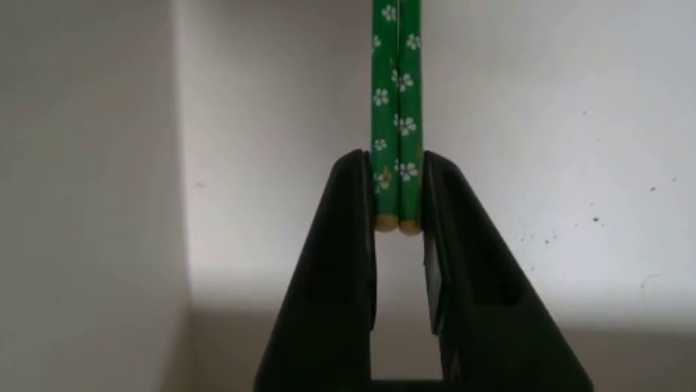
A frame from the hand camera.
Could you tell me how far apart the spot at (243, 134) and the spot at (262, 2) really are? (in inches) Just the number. 2.5
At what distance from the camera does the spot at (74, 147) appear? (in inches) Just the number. 6.1
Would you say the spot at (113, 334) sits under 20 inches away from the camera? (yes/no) yes
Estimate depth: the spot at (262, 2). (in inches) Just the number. 8.1
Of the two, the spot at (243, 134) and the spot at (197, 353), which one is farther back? spot at (197, 353)
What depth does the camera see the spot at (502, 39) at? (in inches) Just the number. 8.2
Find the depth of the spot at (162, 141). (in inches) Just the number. 8.3
